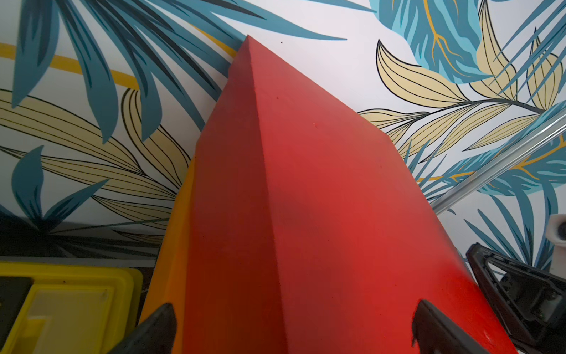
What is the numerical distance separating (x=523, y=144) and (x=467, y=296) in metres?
0.631

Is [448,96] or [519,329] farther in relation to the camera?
[448,96]

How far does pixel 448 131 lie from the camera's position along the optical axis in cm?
51.1

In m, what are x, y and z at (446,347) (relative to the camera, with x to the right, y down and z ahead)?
(0.052, 0.050, 0.073)

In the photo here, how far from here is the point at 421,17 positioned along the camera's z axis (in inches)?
12.60

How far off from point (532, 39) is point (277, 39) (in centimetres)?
45.4

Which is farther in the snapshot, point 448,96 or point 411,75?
point 448,96

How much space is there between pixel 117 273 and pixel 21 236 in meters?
0.219

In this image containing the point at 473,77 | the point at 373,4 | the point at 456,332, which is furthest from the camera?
the point at 473,77

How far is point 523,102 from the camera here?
19.69 inches

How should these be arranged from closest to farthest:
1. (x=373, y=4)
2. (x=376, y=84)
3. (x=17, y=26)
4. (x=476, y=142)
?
(x=17, y=26) → (x=373, y=4) → (x=376, y=84) → (x=476, y=142)

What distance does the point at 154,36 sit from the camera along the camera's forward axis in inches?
10.28

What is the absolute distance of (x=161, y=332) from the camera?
88 mm

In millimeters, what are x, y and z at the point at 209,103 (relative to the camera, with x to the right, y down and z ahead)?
(-100, -94, 331)

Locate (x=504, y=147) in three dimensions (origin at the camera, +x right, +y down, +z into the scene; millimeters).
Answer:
(588, -75, 605)

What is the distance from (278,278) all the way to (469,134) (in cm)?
63.5

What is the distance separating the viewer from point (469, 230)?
666mm

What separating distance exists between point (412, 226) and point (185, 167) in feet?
1.109

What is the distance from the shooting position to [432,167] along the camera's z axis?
59.9cm

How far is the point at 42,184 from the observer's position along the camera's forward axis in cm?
35.4

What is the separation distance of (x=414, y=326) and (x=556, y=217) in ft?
0.921

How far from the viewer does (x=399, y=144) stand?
50.1 cm

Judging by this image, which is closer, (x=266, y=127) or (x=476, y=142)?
(x=266, y=127)
